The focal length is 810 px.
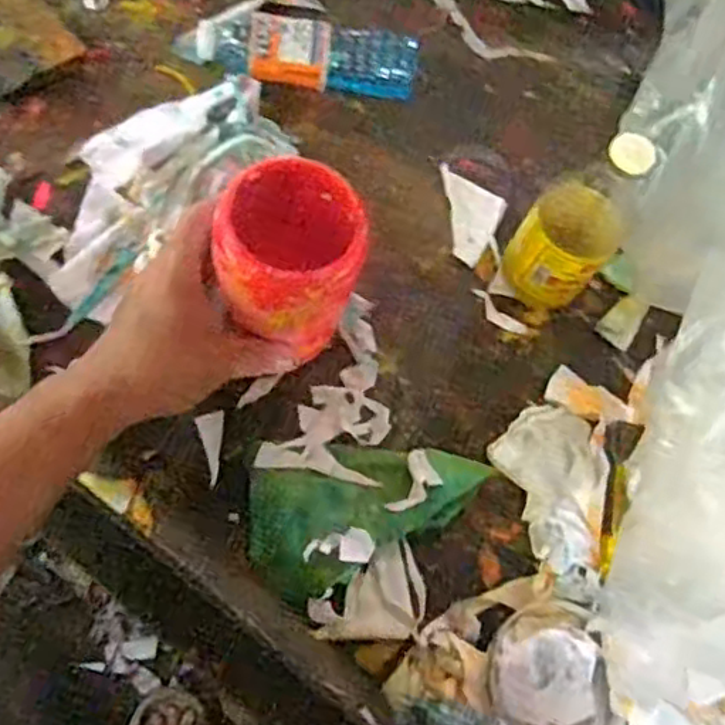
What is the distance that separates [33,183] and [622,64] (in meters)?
0.55

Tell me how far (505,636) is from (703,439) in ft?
0.59

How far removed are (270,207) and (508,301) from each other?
0.848ft

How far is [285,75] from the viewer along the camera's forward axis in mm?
666

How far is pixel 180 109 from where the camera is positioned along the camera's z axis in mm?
647

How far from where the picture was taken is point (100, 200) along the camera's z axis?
2.032ft

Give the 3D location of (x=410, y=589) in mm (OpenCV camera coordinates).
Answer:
(31, 150, 552)

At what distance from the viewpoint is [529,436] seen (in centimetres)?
59.6

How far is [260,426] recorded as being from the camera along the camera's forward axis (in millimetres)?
570

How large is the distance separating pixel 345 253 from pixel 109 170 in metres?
0.26

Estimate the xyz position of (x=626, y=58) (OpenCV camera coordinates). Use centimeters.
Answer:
(25.3, -29.3, 76.7)

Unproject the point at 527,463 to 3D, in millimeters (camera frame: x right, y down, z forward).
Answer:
(118, 71, 593)

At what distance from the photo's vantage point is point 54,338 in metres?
0.58

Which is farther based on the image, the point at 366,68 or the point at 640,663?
the point at 366,68

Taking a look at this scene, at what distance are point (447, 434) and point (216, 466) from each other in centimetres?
17.1

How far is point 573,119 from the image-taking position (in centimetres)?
71.7

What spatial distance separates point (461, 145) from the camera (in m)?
0.70

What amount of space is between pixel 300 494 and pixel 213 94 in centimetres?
33.7

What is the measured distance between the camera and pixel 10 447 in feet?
1.46

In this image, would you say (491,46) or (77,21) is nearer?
(77,21)

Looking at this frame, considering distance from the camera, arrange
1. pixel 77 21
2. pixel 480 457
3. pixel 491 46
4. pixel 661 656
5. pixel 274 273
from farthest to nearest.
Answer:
pixel 491 46, pixel 77 21, pixel 480 457, pixel 661 656, pixel 274 273

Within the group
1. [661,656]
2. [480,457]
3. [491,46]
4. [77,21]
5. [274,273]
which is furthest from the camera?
[491,46]

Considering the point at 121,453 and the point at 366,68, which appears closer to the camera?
the point at 121,453
